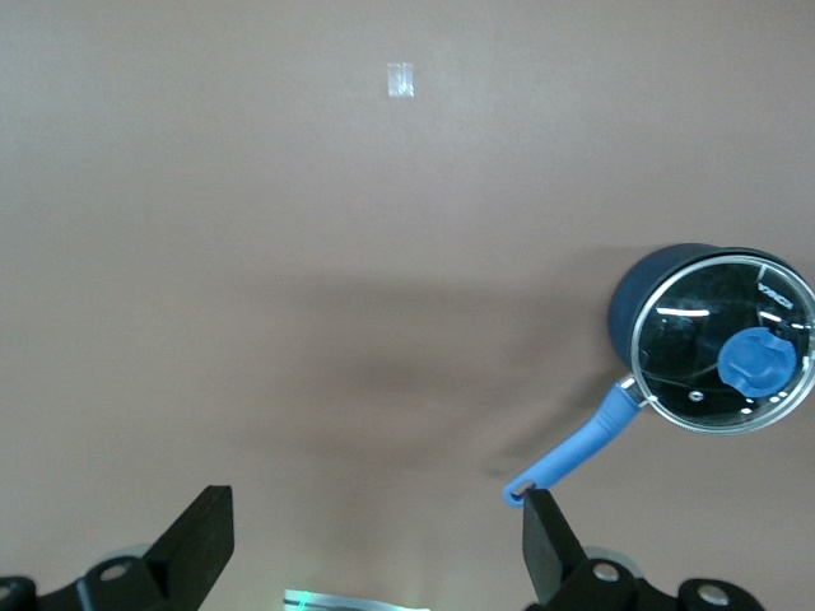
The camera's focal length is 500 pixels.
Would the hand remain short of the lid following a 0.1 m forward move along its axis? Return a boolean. True
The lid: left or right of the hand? Right.
